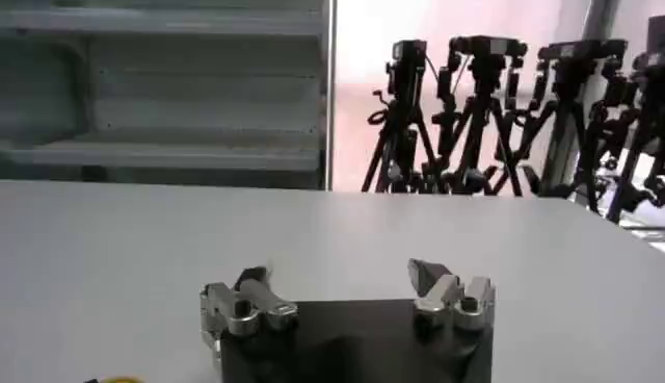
Q: Can you tell if point (564,296) is closer to the camera than point (116,188)? (Y/N)
A: Y.
Q: What's the range from the camera to point (107,44)? Answer in a sentence.
A: From where the picture was taken, point (107,44) is about 123.1 centimetres away.
Q: Distance of point (183,307) from the lens? Answer in a sentence.
A: From the viewpoint of this photo, point (183,307) is 27.5 centimetres away.
Q: Range to point (355,43)? Tell me briefly.
A: Point (355,43) lies at roughly 133.2 centimetres from the camera.
Q: distance from point (355,43) to point (116,188)? Answer in a sentence.
A: The direct distance between point (355,43) and point (116,188) works out to 107.4 centimetres.
Q: How far away from the viewer does point (587,97) sit? Tell me briefly.
A: Point (587,97) appears at a camera distance of 109.6 centimetres.
Q: Depth to point (48,257), please. Tell me briefly.
A: By my estimate, point (48,257) is 34.0 centimetres from the camera.
